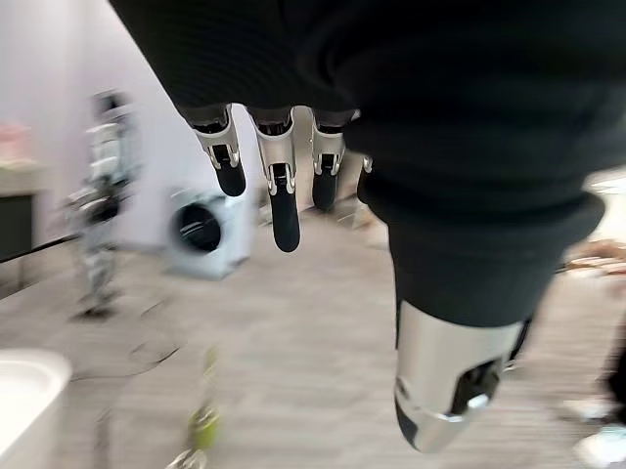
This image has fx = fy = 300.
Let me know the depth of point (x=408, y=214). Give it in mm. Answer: 65 mm
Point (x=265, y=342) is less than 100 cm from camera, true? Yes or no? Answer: no
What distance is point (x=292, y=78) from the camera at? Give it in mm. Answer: 65 mm
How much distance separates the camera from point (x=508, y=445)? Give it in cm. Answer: 101 cm
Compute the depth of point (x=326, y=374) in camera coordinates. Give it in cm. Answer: 122 cm
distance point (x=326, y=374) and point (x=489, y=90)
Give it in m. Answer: 1.29 m
